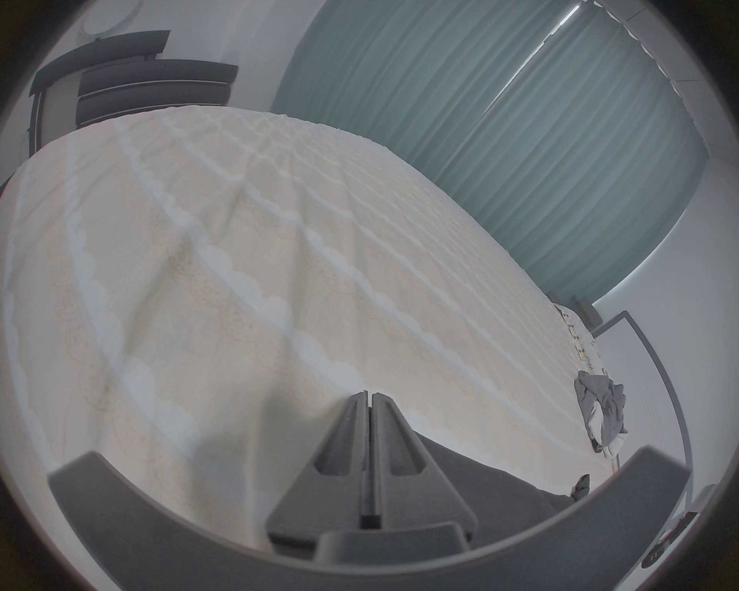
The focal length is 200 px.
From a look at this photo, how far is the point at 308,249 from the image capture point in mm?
159

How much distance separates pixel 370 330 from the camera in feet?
0.473

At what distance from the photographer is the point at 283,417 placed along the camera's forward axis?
8.3 centimetres

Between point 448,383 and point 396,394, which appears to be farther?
point 448,383

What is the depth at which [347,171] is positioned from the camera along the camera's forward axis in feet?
1.126

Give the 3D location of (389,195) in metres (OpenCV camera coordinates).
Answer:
(0.043, -0.201, 0.374)

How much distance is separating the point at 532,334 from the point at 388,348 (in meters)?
0.444

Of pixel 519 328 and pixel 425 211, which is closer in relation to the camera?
pixel 519 328

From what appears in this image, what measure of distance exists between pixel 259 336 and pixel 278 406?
38mm

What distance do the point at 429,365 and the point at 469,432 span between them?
6.7 centimetres

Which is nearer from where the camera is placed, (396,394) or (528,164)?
(396,394)

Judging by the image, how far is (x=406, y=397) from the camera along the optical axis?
125 millimetres

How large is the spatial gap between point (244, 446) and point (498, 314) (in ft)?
1.221

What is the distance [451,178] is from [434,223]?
1.060 meters

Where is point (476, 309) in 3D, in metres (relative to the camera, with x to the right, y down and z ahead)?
(0.156, 0.019, 0.267)

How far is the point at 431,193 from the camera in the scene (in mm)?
700

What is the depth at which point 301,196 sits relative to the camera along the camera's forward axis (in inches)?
8.03

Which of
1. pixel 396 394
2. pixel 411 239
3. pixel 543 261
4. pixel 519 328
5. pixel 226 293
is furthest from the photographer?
pixel 543 261

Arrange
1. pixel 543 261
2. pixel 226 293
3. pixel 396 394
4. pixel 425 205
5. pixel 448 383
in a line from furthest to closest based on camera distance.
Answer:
pixel 543 261
pixel 425 205
pixel 448 383
pixel 396 394
pixel 226 293

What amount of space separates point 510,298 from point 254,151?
0.582 metres

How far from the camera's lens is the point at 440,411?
0.431ft

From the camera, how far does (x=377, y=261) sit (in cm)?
20.3

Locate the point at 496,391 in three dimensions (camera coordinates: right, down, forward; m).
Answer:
(0.139, 0.103, 0.181)
